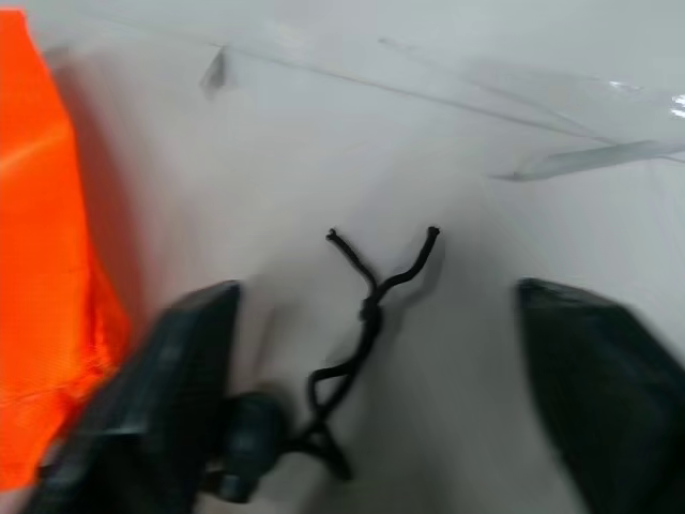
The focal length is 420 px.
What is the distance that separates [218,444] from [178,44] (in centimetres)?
16.3

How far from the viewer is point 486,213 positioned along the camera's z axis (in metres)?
0.111

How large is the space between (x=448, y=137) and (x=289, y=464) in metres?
0.100

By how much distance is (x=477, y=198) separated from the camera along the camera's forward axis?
0.376ft

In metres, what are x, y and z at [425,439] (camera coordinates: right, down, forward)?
(0.018, 0.037, 0.085)

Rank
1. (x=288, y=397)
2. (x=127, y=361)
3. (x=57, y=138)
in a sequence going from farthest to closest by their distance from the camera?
(x=57, y=138)
(x=288, y=397)
(x=127, y=361)

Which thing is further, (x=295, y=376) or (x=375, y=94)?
(x=375, y=94)

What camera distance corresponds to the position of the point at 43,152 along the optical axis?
5.16 inches

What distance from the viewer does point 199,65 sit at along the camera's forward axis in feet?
0.542

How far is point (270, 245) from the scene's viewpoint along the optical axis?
0.114 meters

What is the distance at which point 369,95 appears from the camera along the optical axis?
0.468ft

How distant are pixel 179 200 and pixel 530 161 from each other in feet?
0.338

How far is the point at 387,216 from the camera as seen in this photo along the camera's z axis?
115 millimetres

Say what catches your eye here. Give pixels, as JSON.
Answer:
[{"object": "dark cord", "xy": [370, 312]}]

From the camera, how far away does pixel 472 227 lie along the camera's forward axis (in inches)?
4.31

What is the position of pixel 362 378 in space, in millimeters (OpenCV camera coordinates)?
(5, 27, 95)

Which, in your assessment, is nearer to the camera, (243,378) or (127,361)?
(127,361)

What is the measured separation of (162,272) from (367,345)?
0.057 m
